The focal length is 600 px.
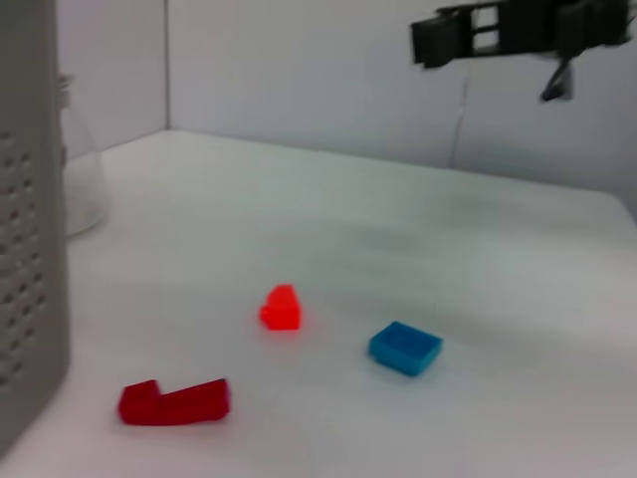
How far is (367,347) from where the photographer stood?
1.163 feet

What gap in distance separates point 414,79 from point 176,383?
571 mm

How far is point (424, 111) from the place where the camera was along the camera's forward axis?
77.7cm

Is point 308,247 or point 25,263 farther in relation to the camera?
point 308,247

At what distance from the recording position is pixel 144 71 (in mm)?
763

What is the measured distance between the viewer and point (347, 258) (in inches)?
18.70

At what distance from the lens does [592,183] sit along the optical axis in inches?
30.27

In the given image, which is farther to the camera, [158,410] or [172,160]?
[172,160]

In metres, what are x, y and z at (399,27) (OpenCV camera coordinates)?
(0.107, -0.265, 0.748)

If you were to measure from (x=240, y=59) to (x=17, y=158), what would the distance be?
608mm

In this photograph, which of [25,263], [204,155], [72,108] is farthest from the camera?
[204,155]

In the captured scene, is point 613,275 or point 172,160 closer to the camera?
point 613,275

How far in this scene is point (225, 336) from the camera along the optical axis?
1.163 feet

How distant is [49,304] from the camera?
261 millimetres

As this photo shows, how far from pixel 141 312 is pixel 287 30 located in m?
0.513

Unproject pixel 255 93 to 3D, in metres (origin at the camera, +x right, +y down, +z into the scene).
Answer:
(-0.076, -0.201, 0.809)

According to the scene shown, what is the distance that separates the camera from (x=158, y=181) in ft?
2.038

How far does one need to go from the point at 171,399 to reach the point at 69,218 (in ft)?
0.770

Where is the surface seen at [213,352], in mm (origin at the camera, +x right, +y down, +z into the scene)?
(-55, 60, 338)

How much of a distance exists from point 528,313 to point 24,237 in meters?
0.316

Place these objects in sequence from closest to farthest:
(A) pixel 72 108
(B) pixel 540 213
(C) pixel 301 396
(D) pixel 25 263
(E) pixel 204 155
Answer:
(D) pixel 25 263 → (C) pixel 301 396 → (A) pixel 72 108 → (B) pixel 540 213 → (E) pixel 204 155

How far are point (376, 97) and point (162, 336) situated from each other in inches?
20.63

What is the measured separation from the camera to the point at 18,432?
254 millimetres
